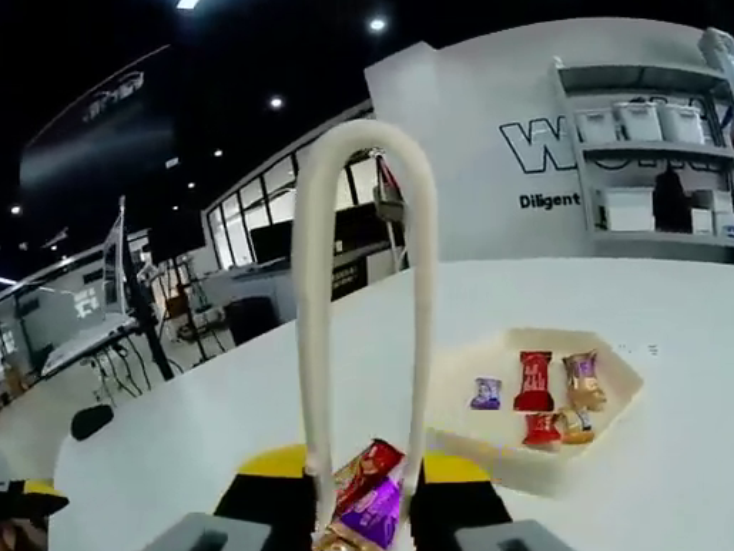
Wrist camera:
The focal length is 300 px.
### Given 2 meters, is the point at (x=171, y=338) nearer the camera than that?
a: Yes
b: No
b

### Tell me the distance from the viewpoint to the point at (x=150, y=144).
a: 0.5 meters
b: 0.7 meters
a

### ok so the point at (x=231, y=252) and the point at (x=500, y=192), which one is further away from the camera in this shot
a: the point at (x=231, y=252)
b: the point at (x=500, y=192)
a

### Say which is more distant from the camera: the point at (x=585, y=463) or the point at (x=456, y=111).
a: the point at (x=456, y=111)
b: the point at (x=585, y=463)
a

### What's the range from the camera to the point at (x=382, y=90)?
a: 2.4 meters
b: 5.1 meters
a

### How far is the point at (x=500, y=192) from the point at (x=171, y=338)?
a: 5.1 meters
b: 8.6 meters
a

